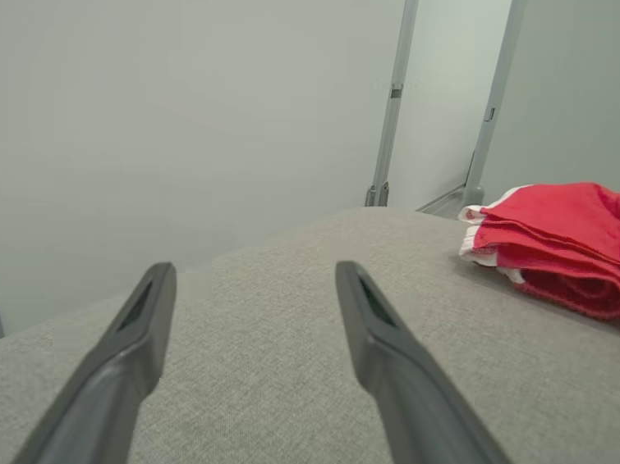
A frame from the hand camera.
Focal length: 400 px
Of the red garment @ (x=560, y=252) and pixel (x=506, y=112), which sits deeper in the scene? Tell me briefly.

Looks like pixel (x=506, y=112).

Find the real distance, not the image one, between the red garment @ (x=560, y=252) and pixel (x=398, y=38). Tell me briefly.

Just about 89.4 cm.

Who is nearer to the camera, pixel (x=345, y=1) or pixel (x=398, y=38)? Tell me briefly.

Should be pixel (x=345, y=1).

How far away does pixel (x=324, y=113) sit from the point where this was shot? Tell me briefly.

90.7 cm or so.

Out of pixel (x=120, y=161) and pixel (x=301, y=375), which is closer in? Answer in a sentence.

Pixel (x=301, y=375) is closer.

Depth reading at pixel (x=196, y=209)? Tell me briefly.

Somewhere near 69.9 cm.

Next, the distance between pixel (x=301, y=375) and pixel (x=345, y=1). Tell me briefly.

About 84.2 cm.

